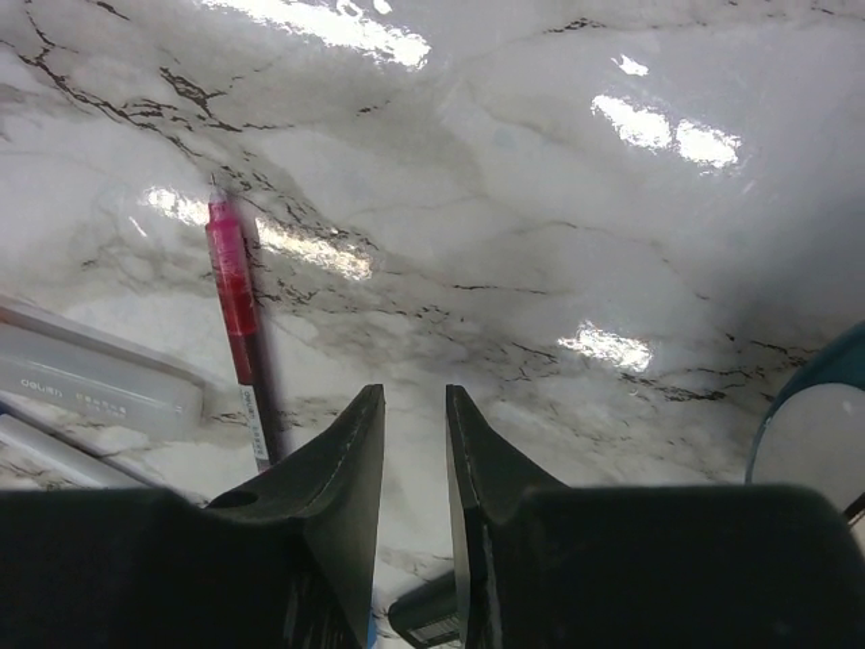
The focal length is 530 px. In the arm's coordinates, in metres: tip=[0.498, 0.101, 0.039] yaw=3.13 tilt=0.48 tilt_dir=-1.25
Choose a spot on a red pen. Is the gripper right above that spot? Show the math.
Red pen: pixel (223, 229)
Going straight down, the gripper lands at: (426, 367)
Gap right in the image ≈ -0.057 m
Gap up in the image ≈ 0.043 m
Image right, in the arm's axes = (cos(yaw), sin(yaw)) = (cos(3.13), sin(3.13)) = (-1.000, 0.012)
Image up, in the arm's axes = (-sin(yaw), cos(yaw)) = (-0.012, -1.000)
Move = gap right × image right + gap up × image up = -0.057 × (-1.000, 0.012) + 0.043 × (-0.012, -1.000) = (0.056, -0.044) m
New position = tip + move = (0.498, 0.101) + (0.056, -0.044) = (0.554, 0.057) m
Distance to move = √(0.056² + (-0.044)²) = 0.071 m
Lined up (within 0.02 m)? 0.071 ≥ 0.02, so no
